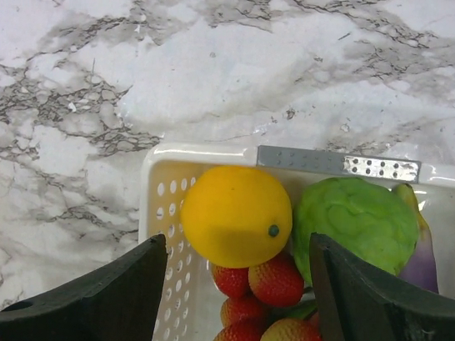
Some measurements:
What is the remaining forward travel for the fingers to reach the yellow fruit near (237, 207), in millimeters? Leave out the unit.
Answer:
33
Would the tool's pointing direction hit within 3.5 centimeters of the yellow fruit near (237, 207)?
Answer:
Yes
